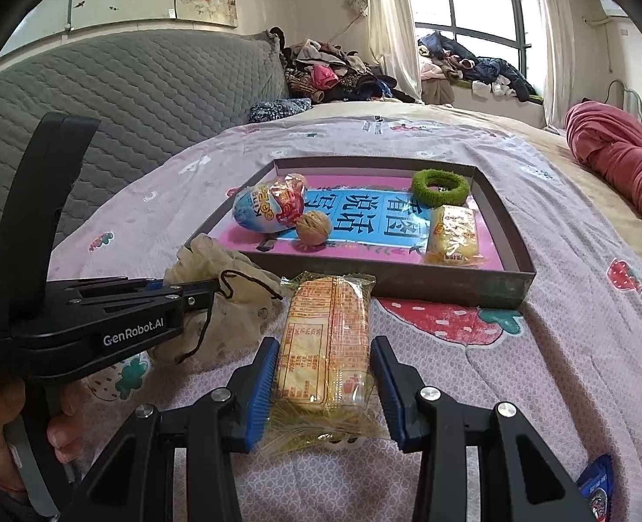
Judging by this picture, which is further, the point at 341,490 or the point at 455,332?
the point at 455,332

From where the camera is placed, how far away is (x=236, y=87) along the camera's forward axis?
3.242 feet

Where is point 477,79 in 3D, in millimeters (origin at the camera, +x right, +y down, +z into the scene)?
(1509, -1815, 1808)

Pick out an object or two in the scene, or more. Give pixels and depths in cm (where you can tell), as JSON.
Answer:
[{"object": "beige mesh drawstring pouch", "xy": [238, 289]}, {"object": "grey quilted headboard", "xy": [135, 99], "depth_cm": 53.9}, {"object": "green hair ring", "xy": [440, 188]}, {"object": "yellow wrapped biscuit pack", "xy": [325, 340], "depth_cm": 11.0}, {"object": "small wrapped cake", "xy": [453, 235], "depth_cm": 19.2}, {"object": "blue toy egg", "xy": [267, 209], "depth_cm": 24.7}]

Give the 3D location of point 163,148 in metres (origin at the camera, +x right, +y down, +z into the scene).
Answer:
(-0.499, -0.364, 0.681)

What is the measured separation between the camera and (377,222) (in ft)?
0.878

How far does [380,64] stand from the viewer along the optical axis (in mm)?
1853

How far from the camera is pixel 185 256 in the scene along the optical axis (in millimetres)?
163

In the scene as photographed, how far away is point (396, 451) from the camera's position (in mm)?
99

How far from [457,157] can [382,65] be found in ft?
7.033

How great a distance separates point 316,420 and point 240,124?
1227mm

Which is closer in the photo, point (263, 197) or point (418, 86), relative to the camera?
point (263, 197)

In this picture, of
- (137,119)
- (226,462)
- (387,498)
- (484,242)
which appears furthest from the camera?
(137,119)

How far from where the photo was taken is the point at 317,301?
128 millimetres

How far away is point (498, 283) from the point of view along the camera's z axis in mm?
159

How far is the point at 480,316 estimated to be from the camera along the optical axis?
16.4 centimetres

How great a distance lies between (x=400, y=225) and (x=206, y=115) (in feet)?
3.094

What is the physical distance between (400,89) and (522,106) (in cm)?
134.5
